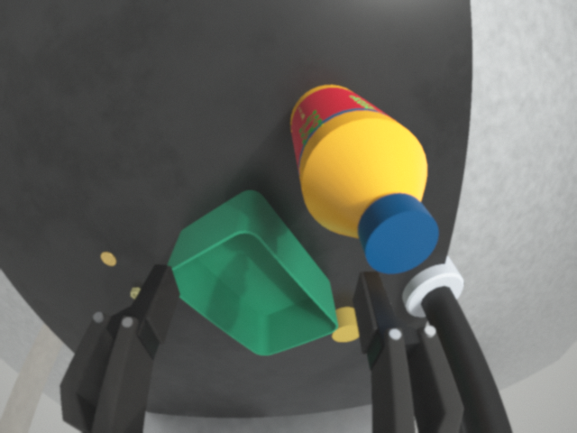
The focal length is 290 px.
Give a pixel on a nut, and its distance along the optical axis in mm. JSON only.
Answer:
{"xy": [134, 292], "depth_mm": 336}

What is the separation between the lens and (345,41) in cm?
20.0

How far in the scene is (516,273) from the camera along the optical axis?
1521mm

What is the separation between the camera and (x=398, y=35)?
19.6 centimetres

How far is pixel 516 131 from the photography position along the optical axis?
981mm

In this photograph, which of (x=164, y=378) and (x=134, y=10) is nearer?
(x=134, y=10)

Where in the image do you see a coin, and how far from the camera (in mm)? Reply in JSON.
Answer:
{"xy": [108, 258], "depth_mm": 311}

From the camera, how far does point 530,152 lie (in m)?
1.035

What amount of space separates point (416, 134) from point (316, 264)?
179 millimetres

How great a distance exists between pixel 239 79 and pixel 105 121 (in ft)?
0.439

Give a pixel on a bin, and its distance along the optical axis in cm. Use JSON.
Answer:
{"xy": [252, 277], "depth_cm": 33.2}

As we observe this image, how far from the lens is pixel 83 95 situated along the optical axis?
0.675ft

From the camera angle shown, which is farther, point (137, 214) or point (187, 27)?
point (137, 214)

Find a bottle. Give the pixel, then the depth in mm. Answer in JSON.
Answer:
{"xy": [363, 177], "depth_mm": 115}

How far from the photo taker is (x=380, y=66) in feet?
0.694

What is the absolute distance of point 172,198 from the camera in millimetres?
272

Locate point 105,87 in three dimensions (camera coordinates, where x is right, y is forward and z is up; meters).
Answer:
(-0.165, 0.205, 0.116)

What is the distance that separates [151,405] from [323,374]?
20.04 inches

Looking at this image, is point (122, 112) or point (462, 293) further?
point (462, 293)

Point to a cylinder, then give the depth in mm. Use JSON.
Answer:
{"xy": [345, 326], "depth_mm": 351}

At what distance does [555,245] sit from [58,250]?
2473mm

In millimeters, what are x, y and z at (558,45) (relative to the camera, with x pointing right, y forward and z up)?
(1230, 731, 778)
